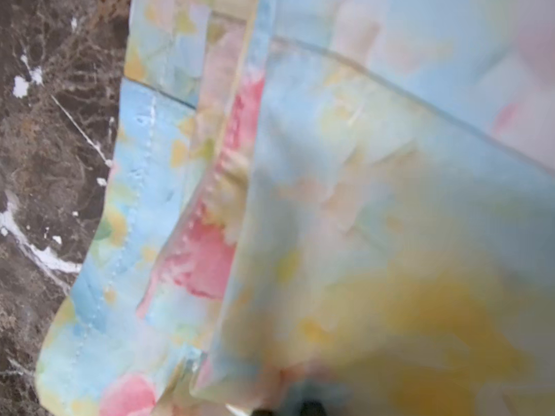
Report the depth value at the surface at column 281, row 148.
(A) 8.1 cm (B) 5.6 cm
A
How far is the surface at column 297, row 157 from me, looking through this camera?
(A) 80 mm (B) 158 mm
A
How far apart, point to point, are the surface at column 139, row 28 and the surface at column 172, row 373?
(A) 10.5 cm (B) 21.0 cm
A
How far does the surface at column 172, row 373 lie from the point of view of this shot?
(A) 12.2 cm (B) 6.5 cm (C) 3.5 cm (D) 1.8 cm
A
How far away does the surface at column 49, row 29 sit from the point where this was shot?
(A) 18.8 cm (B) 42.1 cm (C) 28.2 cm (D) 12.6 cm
D
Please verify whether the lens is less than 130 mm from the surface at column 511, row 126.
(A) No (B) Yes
B
